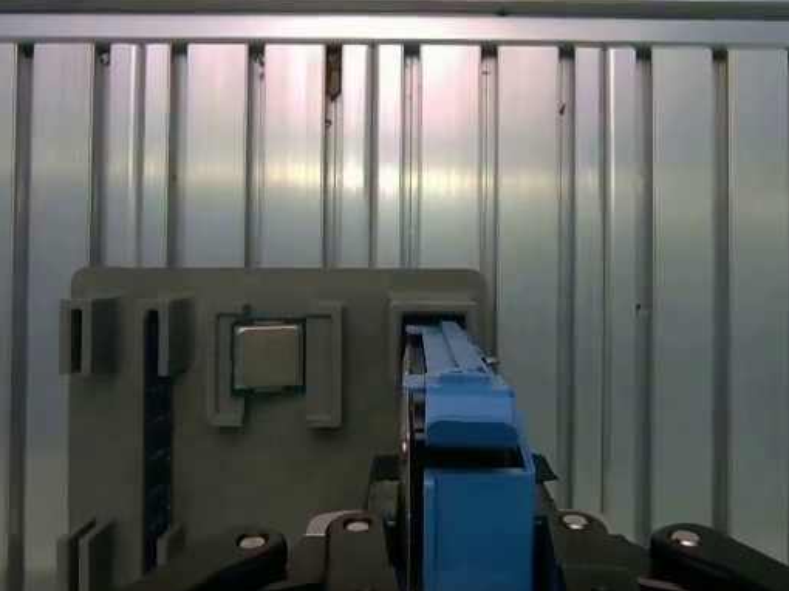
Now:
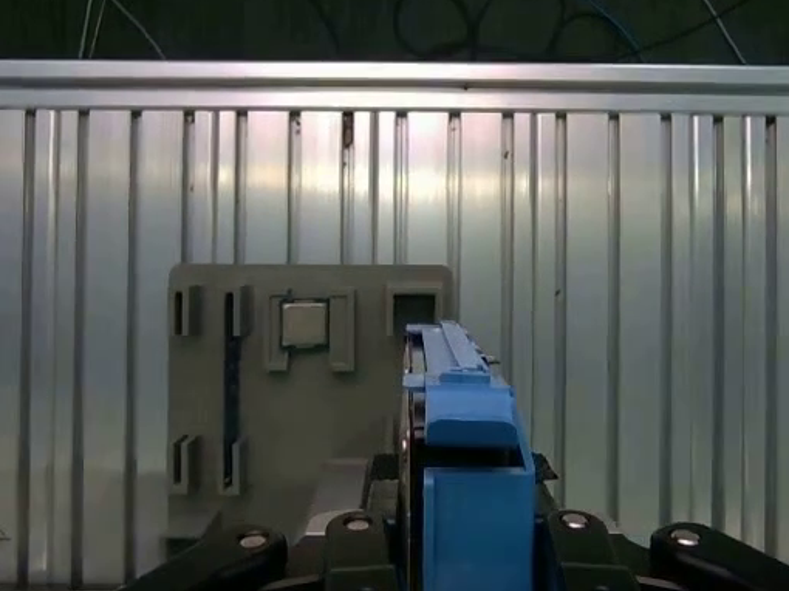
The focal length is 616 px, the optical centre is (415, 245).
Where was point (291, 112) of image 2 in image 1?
[251, 46]
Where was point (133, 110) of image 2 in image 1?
[21, 44]
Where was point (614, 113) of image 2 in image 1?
[721, 49]
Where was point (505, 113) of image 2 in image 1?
[562, 48]
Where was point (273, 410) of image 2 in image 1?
[222, 484]
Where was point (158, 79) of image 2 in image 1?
[58, 0]
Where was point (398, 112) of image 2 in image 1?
[406, 46]
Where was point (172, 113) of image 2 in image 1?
[77, 48]
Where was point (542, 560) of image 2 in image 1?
on the gripper
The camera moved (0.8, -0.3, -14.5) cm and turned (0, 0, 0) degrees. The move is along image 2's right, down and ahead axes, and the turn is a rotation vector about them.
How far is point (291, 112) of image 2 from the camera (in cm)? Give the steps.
Same point in image 1: (251, 46)
Lens distortion: small
Corrected for the turn = (251, 46) rotated by (0, 0, 0) degrees = (251, 46)
Parallax in y = 46 - 112 = -66 px
Pixels from centre = 46 - 245 = -199 px
Depth = (focal length × move down - pixels from centre × move ahead) / parallax = (616 × (-0.3) - (-199) × (-14.5)) / (-66) = (-184.8 - 2885.5) / (-66) = -3070.3 / (-66) = 46.5 cm
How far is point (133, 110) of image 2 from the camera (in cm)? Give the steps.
Same point in image 1: (21, 44)
Lens distortion: small
Corrected for the turn = (21, 44) rotated by (0, 0, 0) degrees = (21, 44)
Parallax in x = 21 - 133 = -112 px
Pixels from centre = 21 - 415 = -394 px
Depth = (focal length × move right - pixels from centre × move ahead) / parallax = (616 × 0.8 - (-394) × (-14.5)) / (-112) = (492.8 - 5713) / (-112) = -5220.2 / (-112) = 46.6 cm
